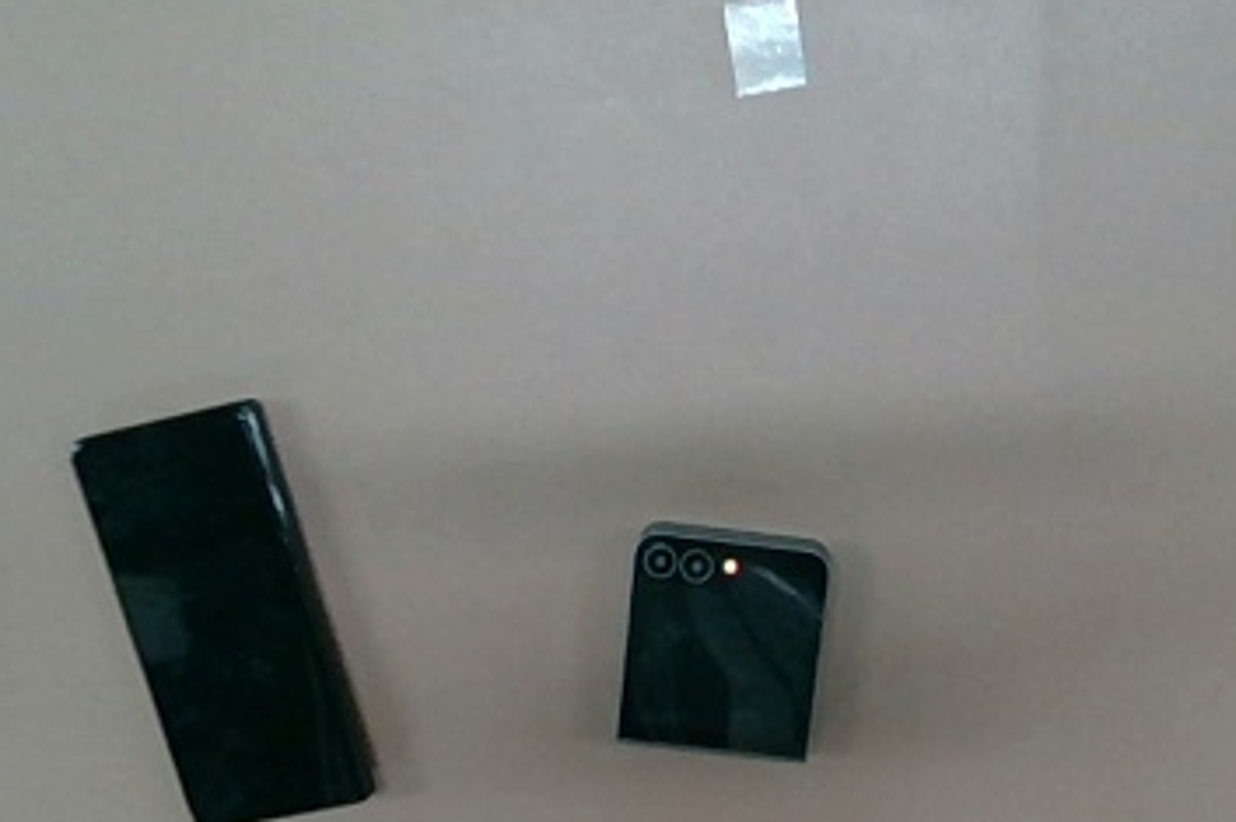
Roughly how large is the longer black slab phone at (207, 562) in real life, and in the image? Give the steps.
Real size ≈ 15.7 cm
Edges: (163, 421), (286, 811)
Size in the image = √((286 − 163)² + (811 − 421)²) = 409 px
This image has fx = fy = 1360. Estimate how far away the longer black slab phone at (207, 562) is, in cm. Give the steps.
Distance = focal length × real size ÷ size in the image = 1360 × 15.7 ÷ 409 = 52.2 cm
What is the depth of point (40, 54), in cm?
46.4
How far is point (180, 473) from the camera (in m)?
0.496
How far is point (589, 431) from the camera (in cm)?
49.6
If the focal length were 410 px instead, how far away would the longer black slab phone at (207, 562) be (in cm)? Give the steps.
Distance = focal length × real size ÷ size in the image = 410 × 15.7 ÷ 409 = 15.7 cm
